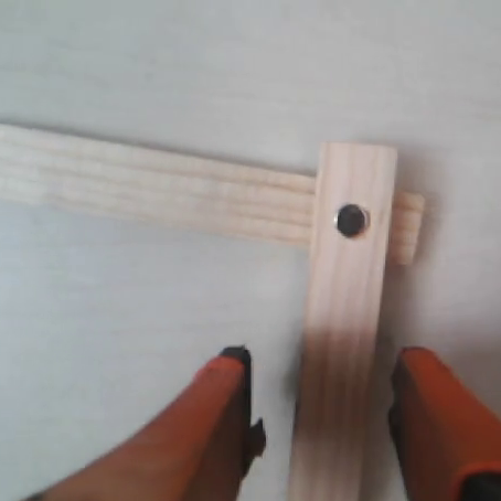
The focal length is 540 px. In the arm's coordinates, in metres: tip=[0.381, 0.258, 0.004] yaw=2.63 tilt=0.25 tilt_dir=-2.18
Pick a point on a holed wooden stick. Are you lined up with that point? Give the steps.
Holed wooden stick: pixel (349, 321)
Going straight down, the gripper lands at: (328, 383)
Gap right in the picture ≈ 0.005 m
Gap up in the picture ≈ 0.014 m
Picture right, in the arm's axes = (cos(yaw), sin(yaw)) = (cos(2.63), sin(2.63)) = (-0.872, 0.490)
Picture up, in the arm's axes = (-sin(yaw), cos(yaw)) = (-0.490, -0.872)
Move = gap right × picture right + gap up × picture up = 0.005 × (-0.872, 0.490) + 0.014 × (-0.490, -0.872) = (-0.011, -0.010) m
Target = tip + move = (0.381, 0.258) + (-0.011, -0.010) = (0.370, 0.248) m
Length of the move = √((-0.011)² + (-0.010)²) = 0.015 m
Lined up (within 0.02 m)? 0.015 < 0.02, so yes
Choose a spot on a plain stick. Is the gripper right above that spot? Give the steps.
Plain stick: pixel (146, 189)
Going straight down, the gripper lands at: (328, 383)
Gap right in the picture ≈ -0.041 m
Gap up in the picture ≈ 0.042 m
Picture right, in the arm's axes = (cos(yaw), sin(yaw)) = (cos(2.63), sin(2.63)) = (-0.872, 0.490)
Picture up, in the arm's axes = (-sin(yaw), cos(yaw)) = (-0.490, -0.872)
Move = gap right × picture right + gap up × picture up = -0.041 × (-0.872, 0.490) + 0.042 × (-0.490, -0.872) = (0.015, -0.057) m
Target = tip + move = (0.381, 0.258) + (0.015, -0.057) = (0.396, 0.201) m
Length of the move = √(0.015² + (-0.057)²) = 0.059 m
Lined up (within 0.02 m)? 0.059 ≥ 0.02, so no
